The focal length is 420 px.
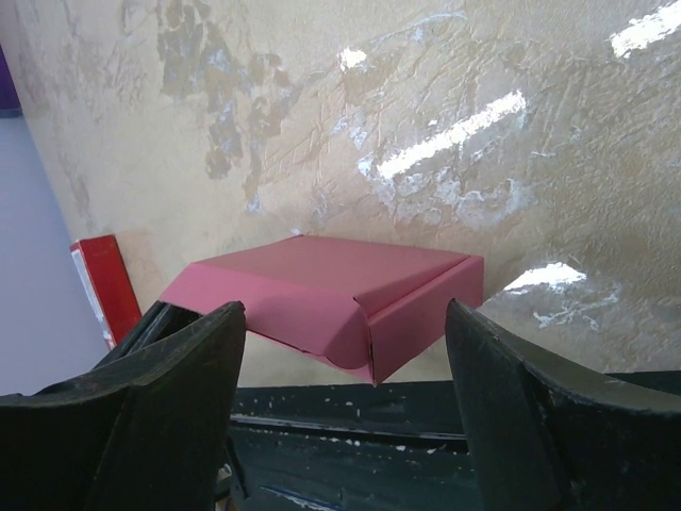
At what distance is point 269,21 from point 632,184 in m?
0.21

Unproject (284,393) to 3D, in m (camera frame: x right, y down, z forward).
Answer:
(-0.056, 0.113, 0.361)

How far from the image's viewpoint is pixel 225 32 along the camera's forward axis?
0.27 metres

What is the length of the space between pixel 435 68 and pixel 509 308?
111mm

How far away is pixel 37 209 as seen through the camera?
70.2 centimetres

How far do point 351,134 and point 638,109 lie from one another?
12.9 centimetres

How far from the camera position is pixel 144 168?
417 mm

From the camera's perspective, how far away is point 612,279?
15.6 cm

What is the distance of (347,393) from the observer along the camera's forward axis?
31.0 centimetres

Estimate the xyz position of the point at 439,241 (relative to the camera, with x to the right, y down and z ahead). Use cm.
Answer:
(4.4, -1.0, 20.3)

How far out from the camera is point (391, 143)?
207 mm

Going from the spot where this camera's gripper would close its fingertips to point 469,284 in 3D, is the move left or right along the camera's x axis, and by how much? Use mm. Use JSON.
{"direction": "right", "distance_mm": 55}

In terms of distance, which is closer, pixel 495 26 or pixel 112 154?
pixel 495 26

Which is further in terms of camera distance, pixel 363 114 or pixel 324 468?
pixel 324 468

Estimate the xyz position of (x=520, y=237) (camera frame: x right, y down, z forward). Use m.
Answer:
(0.072, -0.010, 0.176)

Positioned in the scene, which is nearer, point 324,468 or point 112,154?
point 324,468

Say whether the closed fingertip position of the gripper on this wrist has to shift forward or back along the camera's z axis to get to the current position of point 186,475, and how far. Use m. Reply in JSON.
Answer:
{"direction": "back", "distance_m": 0.053}

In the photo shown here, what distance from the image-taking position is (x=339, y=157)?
9.18 inches

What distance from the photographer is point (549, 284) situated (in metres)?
0.17

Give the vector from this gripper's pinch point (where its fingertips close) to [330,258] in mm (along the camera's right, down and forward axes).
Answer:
(-8, -20, 52)

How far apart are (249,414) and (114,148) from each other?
0.32 meters

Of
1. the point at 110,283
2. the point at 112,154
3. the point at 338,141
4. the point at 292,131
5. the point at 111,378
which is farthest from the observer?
the point at 110,283

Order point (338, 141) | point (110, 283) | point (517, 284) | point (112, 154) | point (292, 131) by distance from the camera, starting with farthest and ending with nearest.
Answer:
point (110, 283)
point (112, 154)
point (292, 131)
point (338, 141)
point (517, 284)

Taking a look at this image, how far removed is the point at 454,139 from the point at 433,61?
0.115 feet

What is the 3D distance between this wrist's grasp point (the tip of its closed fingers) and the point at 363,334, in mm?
13

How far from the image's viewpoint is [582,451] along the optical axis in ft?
0.21

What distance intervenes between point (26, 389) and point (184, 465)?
738 mm
